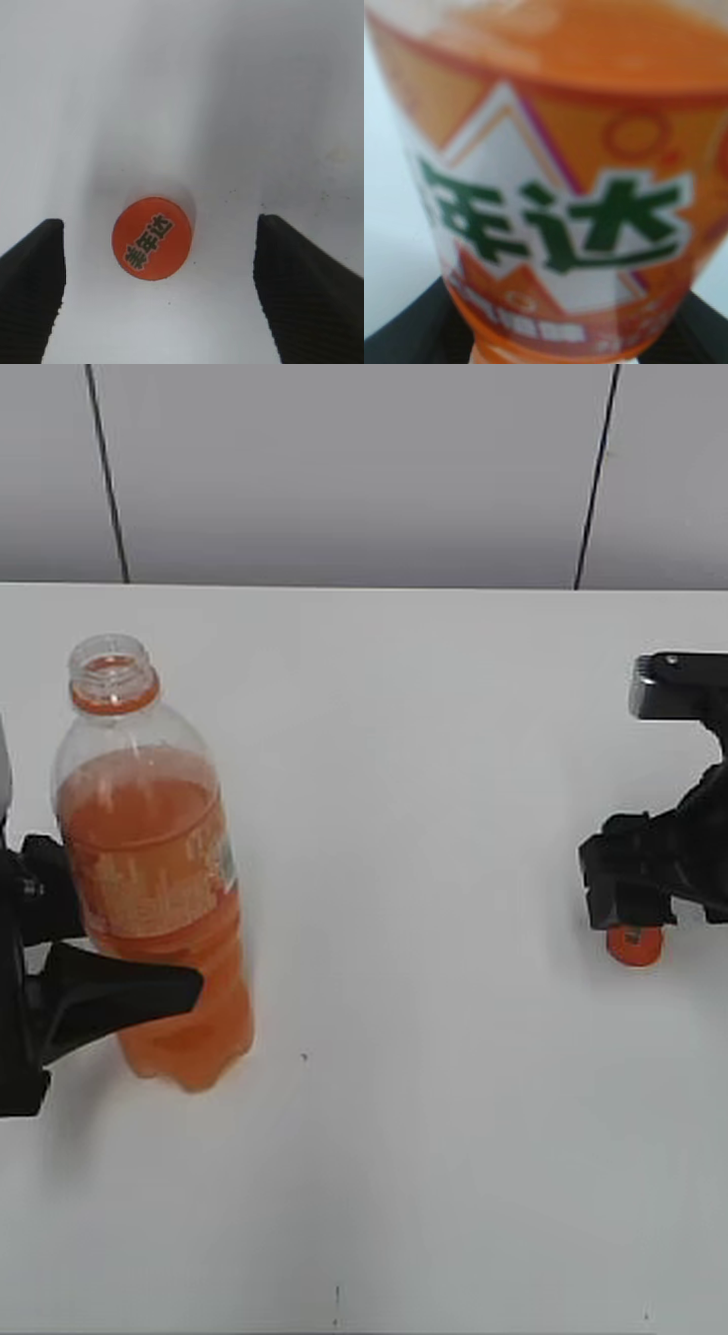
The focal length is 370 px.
Operator: Has the cap at pixel (151, 237) got more than 6 cm of space between it and the camera? Yes or no?
Robot: Yes.
Operator: I'd like the distance from the camera to point (247, 52). (in cm)
Robot: Looks like 14.0 cm.
Operator: i need the depth for point (133, 52)
(in cm)
Robot: The camera is 14.4 cm from point (133, 52).
Operator: Say which is nearer to the lens: point (294, 276) or point (358, 243).
Robot: Should be point (294, 276).
